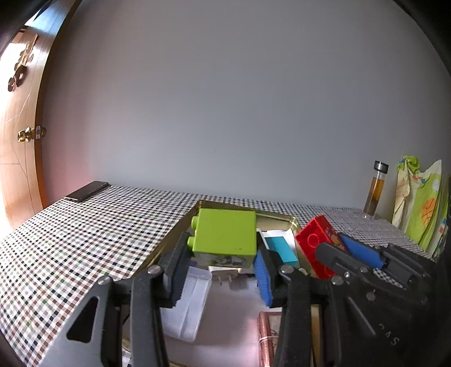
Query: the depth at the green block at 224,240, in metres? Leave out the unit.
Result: 0.102
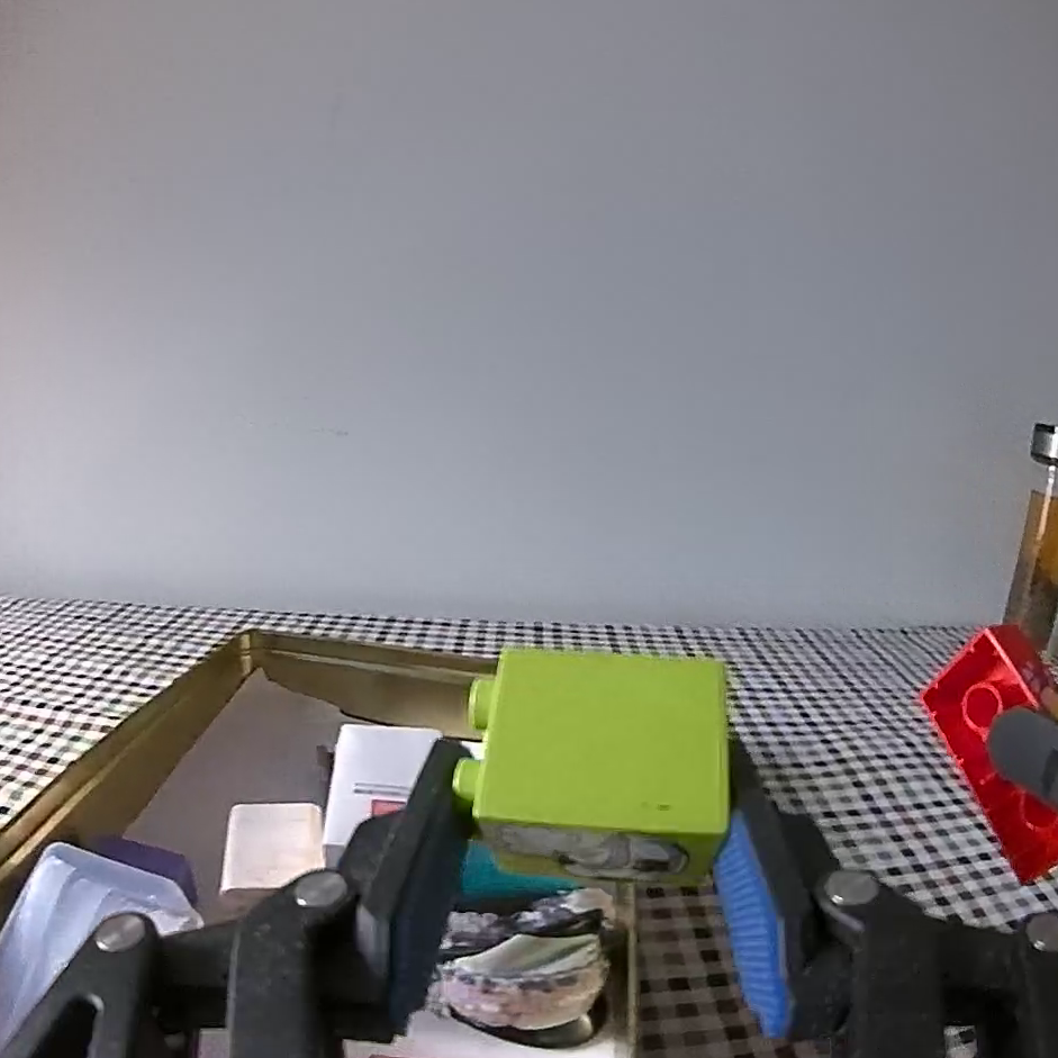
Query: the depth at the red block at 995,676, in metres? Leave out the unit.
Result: 0.159
